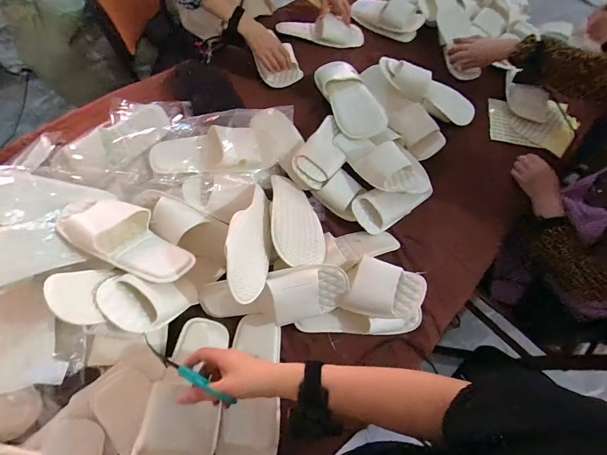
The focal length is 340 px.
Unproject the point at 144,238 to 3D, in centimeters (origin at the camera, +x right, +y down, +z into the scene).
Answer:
(-28.6, 2.0, 61.3)

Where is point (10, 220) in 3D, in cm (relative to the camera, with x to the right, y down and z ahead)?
(-49.3, -1.2, 57.2)

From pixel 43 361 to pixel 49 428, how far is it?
0.099 meters

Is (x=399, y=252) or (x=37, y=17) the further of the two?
(x=37, y=17)

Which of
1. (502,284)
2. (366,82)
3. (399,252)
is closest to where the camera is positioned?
(399,252)

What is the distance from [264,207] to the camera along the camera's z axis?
67.7 centimetres

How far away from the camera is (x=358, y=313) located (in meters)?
0.629

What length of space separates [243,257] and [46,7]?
137.0cm

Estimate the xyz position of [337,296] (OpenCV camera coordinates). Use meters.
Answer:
(0.063, 0.128, 0.627)

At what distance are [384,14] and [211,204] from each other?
2.883 feet

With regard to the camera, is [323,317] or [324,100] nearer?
[323,317]

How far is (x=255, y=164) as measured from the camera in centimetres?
75.1

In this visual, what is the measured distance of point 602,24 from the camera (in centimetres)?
132.0

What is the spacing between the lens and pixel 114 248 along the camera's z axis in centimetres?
58.5

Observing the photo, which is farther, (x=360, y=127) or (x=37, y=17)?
(x=37, y=17)

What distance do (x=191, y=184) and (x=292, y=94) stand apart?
1.478 feet

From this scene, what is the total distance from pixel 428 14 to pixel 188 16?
74.6 cm

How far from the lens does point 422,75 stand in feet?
2.881

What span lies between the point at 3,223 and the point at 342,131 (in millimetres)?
699

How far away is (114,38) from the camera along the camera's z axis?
1.287 m

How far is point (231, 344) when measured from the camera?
0.650 metres

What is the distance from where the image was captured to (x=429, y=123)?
87.5 centimetres

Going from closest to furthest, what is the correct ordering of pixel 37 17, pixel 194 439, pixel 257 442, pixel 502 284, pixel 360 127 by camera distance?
1. pixel 194 439
2. pixel 257 442
3. pixel 360 127
4. pixel 502 284
5. pixel 37 17
